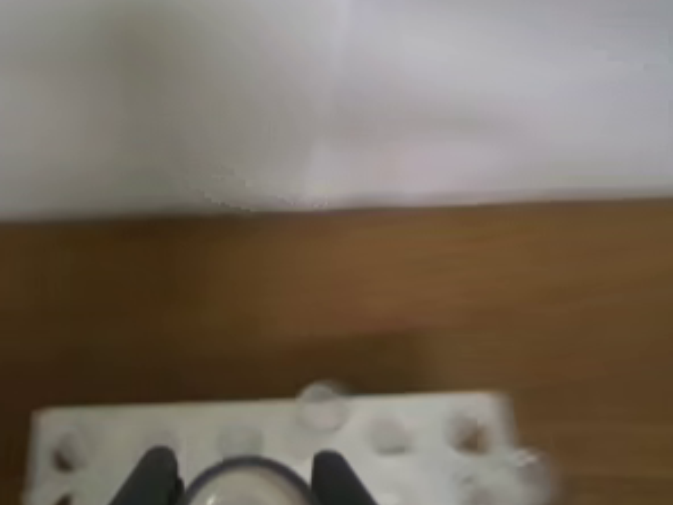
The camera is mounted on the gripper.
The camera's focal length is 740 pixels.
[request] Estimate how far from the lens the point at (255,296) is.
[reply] roughly 41.1 centimeters
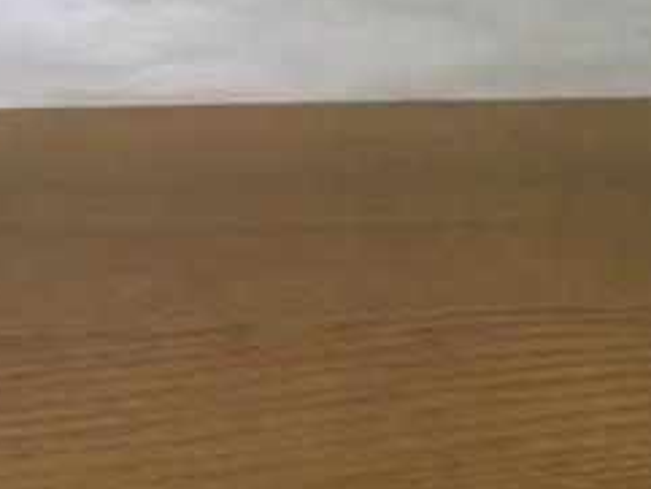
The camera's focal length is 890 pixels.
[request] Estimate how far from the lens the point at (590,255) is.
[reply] roughly 48.9 centimeters
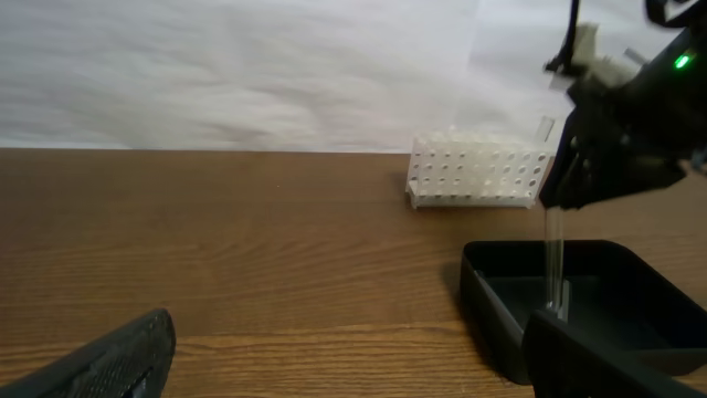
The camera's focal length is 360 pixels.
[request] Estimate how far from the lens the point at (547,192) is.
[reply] roughly 30.7 centimeters
